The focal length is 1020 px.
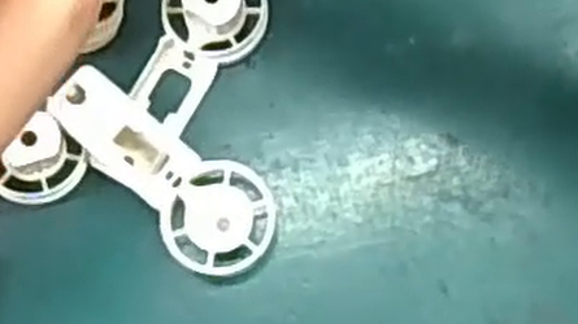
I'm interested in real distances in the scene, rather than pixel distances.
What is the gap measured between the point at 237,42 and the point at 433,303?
4.85 inches

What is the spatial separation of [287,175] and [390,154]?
40 mm

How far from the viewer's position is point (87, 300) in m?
0.385

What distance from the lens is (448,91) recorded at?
1.296 feet

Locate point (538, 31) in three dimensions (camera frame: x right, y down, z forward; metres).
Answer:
(0.098, -0.051, 0.396)

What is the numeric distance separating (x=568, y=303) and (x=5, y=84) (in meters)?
0.242

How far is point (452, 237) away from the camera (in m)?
0.387

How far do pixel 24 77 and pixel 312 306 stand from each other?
0.623 feet

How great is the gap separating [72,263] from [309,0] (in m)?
0.136

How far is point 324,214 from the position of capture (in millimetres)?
389

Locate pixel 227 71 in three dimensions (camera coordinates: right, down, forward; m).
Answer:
(-0.024, -0.035, 0.397)

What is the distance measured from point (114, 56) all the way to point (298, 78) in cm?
7.1

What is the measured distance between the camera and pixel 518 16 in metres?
0.397

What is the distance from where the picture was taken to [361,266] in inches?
15.21

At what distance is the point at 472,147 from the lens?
392mm

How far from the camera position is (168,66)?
392 millimetres

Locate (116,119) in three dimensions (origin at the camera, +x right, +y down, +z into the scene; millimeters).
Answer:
(-63, -15, 375)

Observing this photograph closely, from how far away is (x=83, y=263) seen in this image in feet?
1.267
